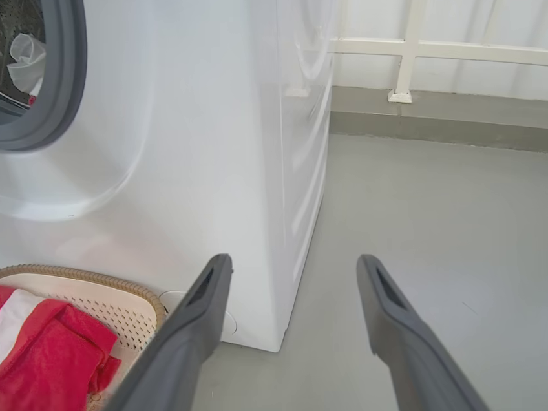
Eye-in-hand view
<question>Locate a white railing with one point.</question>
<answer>x=516, y=51</answer>
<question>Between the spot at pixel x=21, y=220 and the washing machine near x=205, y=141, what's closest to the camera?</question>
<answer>washing machine near x=205, y=141</answer>
